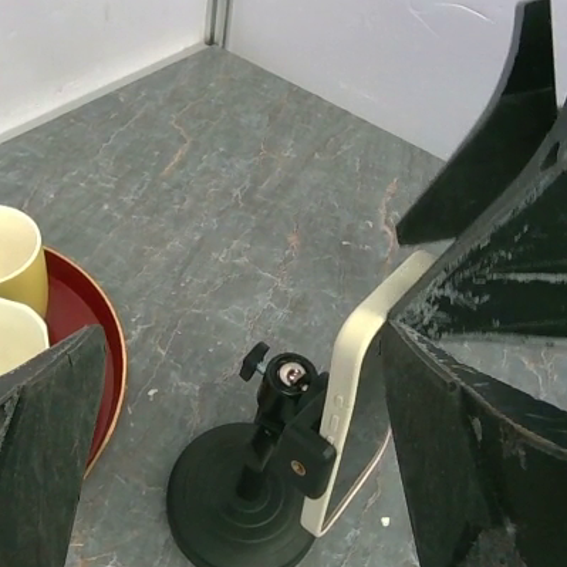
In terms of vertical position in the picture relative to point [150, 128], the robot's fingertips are further down.
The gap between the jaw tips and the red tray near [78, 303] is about 37.6 centimetres.
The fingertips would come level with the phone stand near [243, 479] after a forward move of 5.0 centimetres.
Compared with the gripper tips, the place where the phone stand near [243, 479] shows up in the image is lower.
